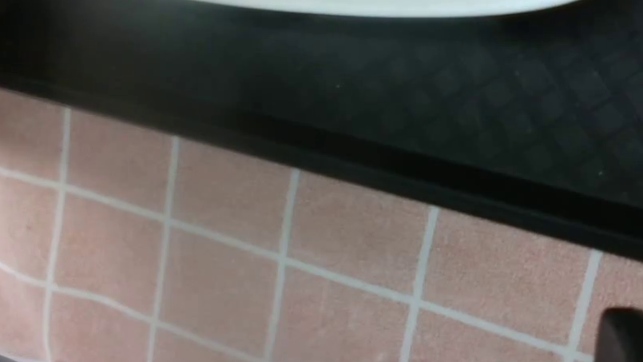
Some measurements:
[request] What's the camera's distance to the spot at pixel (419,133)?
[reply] 21.6 cm
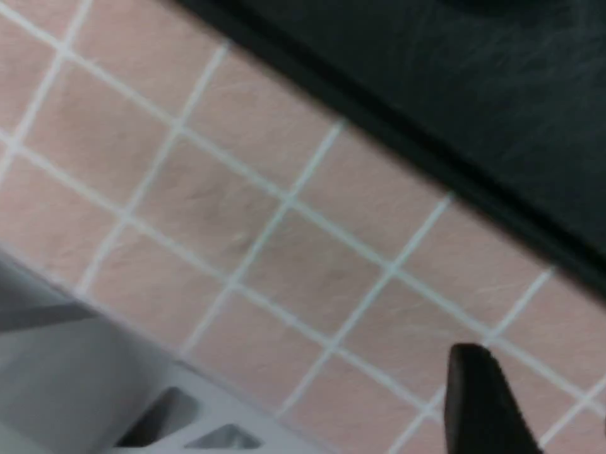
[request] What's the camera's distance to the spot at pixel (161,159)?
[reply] 21.9 cm
